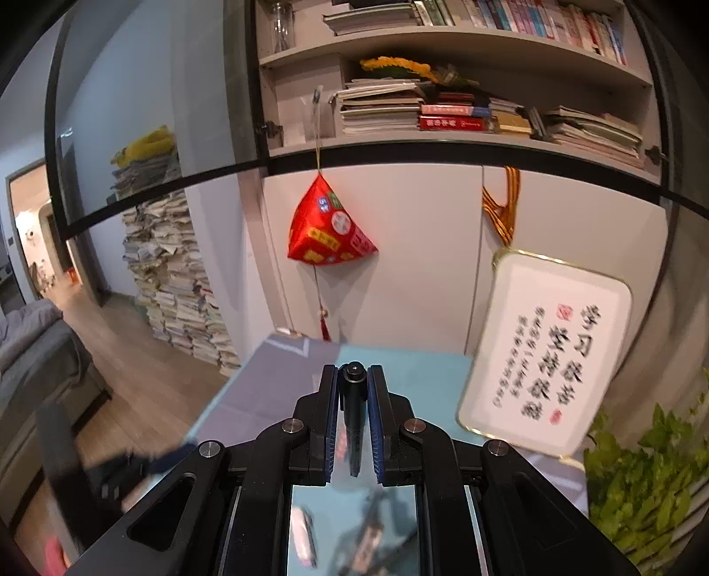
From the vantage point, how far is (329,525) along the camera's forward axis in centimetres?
23.4

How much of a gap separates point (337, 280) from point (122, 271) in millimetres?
2427

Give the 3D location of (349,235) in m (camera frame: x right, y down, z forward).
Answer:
(-0.005, -0.136, 0.545)

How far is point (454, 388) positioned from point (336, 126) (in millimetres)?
625

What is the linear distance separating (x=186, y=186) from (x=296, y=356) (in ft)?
1.290

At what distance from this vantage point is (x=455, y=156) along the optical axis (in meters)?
0.469

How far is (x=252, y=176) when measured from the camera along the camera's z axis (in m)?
0.599

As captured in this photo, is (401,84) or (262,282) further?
(262,282)

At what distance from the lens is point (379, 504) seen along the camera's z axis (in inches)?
10.02

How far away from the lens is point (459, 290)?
603mm

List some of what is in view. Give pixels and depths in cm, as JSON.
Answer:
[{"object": "black pen", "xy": [354, 416], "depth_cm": 12.1}]

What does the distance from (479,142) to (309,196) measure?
373 millimetres

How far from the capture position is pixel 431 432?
0.246ft

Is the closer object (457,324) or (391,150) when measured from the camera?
(391,150)

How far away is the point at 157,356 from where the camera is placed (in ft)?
4.357

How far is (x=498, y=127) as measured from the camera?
44.3cm

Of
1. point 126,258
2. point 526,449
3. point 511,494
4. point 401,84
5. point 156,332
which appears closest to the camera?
point 511,494

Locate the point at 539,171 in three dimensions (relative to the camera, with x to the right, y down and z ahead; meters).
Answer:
(0.381, -0.267, 0.414)
